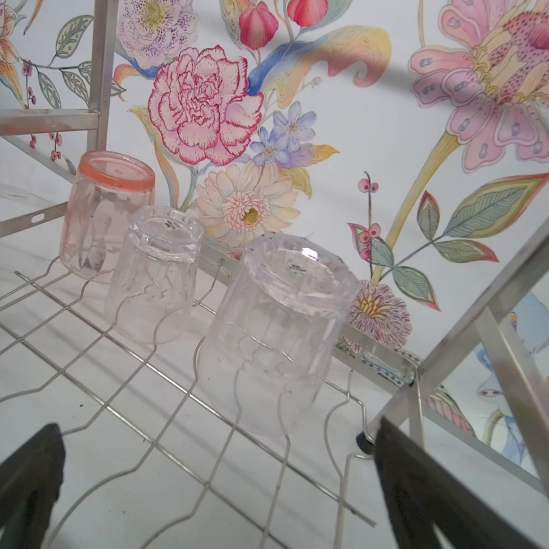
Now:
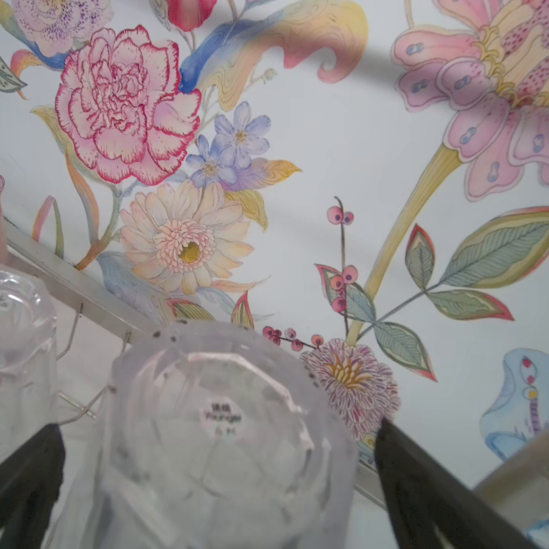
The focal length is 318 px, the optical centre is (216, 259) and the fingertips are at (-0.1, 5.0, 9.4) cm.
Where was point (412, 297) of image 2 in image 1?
[422, 246]
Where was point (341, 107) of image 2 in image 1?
[370, 105]
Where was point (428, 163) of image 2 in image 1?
[435, 145]
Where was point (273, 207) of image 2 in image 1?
[316, 181]
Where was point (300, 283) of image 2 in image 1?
[335, 238]
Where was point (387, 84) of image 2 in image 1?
[405, 87]
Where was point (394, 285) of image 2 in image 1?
[408, 238]
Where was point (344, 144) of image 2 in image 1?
[372, 132]
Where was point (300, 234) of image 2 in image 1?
[336, 200]
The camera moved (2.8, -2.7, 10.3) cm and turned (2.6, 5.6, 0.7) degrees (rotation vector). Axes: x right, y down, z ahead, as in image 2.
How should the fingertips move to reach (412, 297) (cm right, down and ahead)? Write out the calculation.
Match in image 1: (422, 246)
Lens distortion: small, but non-square pixels can throw off triangulation
Depth ≈ 24.6 cm
Right of the camera ≈ 15.2 cm
Down from the camera ≈ 2.7 cm
Offset = (right, down, depth) − fingertips = (15.2, 2.7, 24.6) − (-0.1, 5.0, 9.4) = (15.3, -2.3, 15.2) cm
Between the fingers? no
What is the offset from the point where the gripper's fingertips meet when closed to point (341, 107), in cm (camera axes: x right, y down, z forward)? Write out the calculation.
Match in image 1: (370, 105)
Lens distortion: small, but non-square pixels can throw off triangulation
Depth ≈ 23.0 cm
Right of the camera ≈ 9.1 cm
Down from the camera ≈ -10.3 cm
Offset = (right, down, depth) − fingertips = (9.1, -10.3, 23.0) − (-0.1, 5.0, 9.4) = (9.2, -15.3, 13.6) cm
Between the fingers? no
